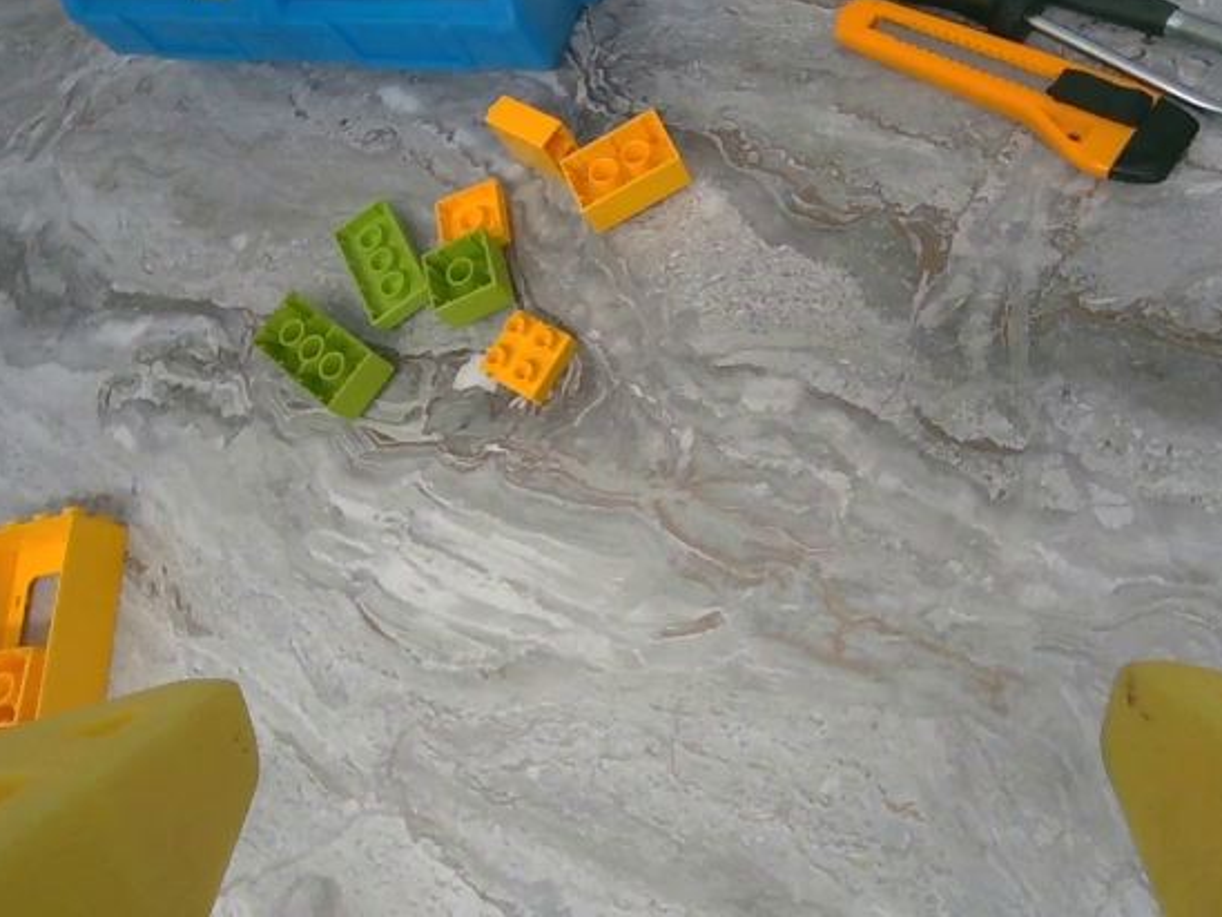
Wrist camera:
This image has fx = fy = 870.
Planning a pinch grasp on the long green brick: how wide is it?
[A] 3.2cm [B] 5.7cm
Answer: A
Confirm or deny: the loose lego is wider than 6.3cm.
[A] No [B] Yes
Answer: A
Straight-line distance, the long green brick seen at (326, 353) to the loose lego seen at (447, 282)?
[A] 20.1cm [B] 11.2cm [C] 3.5cm [D] 6.3cm
Answer: D
